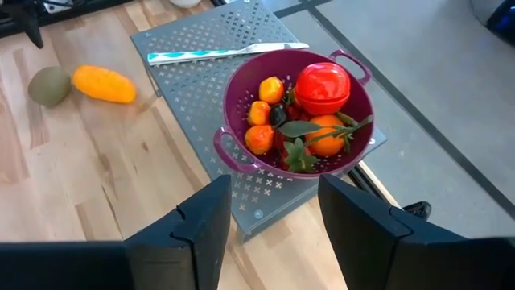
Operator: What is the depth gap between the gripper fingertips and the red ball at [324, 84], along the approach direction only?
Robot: 6.3 in.
